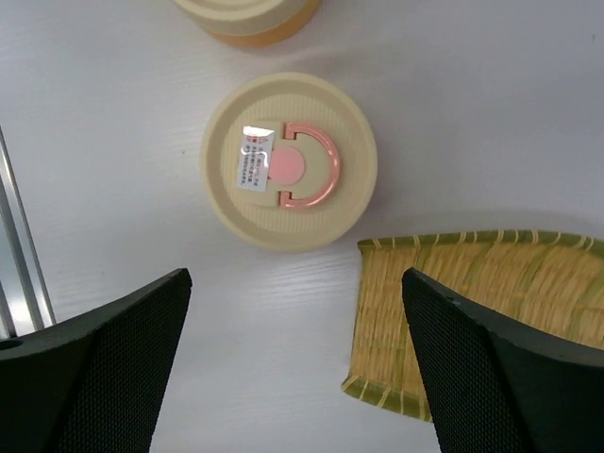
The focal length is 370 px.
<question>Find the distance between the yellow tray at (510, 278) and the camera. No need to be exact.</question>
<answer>11 inches.</answer>
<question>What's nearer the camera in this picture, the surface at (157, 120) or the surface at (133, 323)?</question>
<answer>The surface at (133, 323).</answer>
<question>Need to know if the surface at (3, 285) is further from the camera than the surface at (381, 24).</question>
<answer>Yes.</answer>
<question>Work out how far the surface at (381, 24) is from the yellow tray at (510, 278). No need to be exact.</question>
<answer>9 inches.</answer>
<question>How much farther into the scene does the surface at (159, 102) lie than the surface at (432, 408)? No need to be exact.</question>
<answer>7 inches.</answer>
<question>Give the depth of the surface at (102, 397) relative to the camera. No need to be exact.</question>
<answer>3 inches.</answer>
